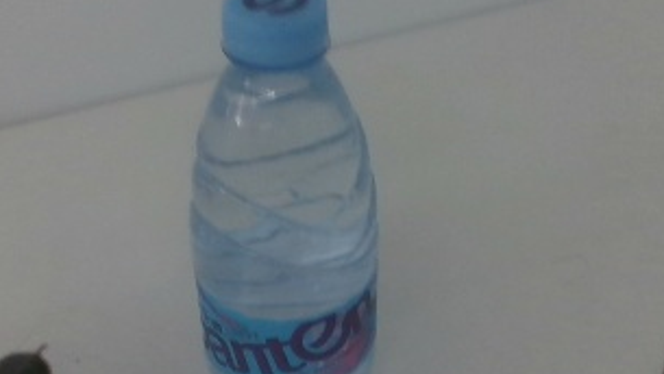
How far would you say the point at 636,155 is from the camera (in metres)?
0.515

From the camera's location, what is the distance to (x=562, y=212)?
18.93 inches

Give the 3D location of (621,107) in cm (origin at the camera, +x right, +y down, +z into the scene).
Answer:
(16.2, -4.5, 55.3)

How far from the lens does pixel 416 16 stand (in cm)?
60.0

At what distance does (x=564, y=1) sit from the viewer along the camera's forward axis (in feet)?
2.150

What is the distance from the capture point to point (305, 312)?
335mm

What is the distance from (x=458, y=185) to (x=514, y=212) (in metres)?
0.033

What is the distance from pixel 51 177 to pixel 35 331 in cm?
11.3

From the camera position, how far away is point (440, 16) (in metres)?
0.607

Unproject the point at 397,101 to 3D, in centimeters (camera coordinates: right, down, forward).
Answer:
(3.7, -4.9, 56.2)

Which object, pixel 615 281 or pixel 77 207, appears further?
pixel 77 207

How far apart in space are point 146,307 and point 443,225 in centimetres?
14.5

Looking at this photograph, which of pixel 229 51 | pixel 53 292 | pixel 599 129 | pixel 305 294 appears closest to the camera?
pixel 229 51

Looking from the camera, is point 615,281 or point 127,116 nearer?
point 615,281

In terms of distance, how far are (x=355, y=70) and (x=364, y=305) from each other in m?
0.262

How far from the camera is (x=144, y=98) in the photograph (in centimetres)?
56.5

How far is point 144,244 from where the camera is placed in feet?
1.529

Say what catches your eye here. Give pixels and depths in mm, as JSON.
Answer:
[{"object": "bottle", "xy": [281, 218], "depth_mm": 312}]
